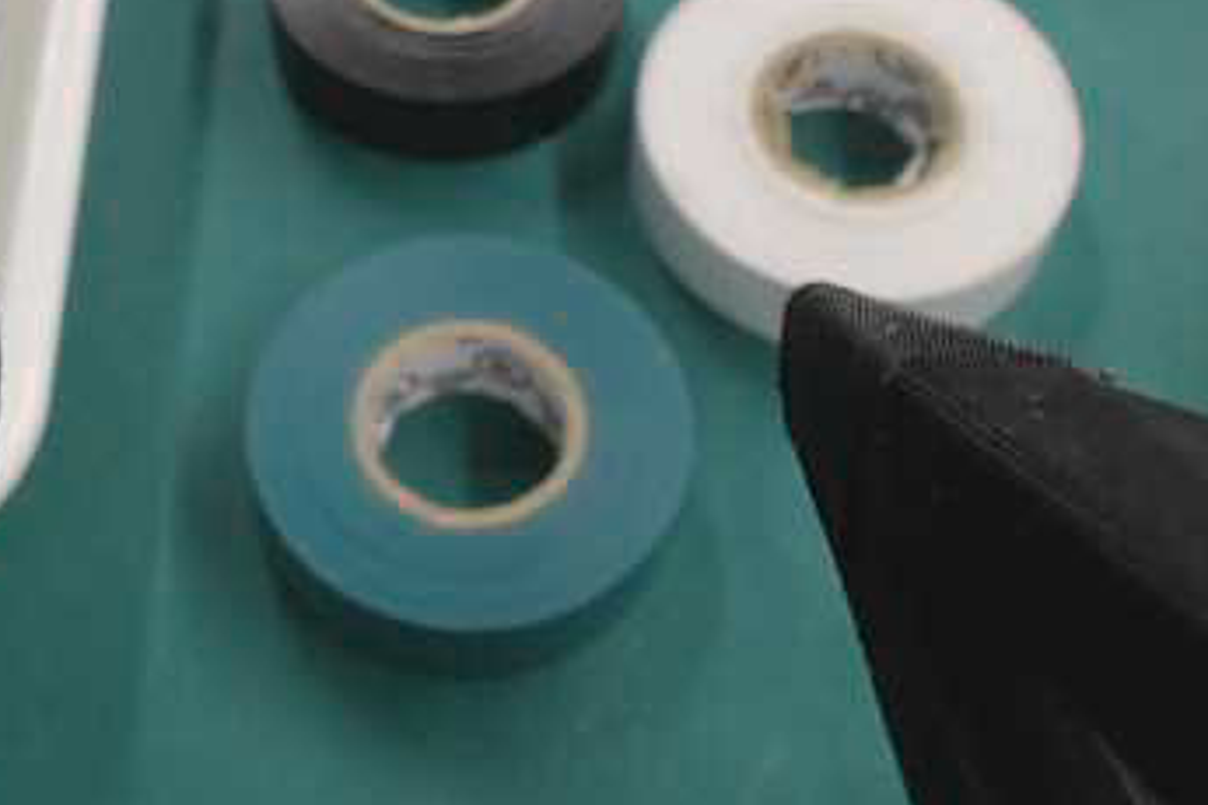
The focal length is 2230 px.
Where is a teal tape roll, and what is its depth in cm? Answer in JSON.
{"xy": [442, 316], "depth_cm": 36.3}
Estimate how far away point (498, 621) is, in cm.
33.3
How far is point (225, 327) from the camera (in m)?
0.38
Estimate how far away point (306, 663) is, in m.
0.35
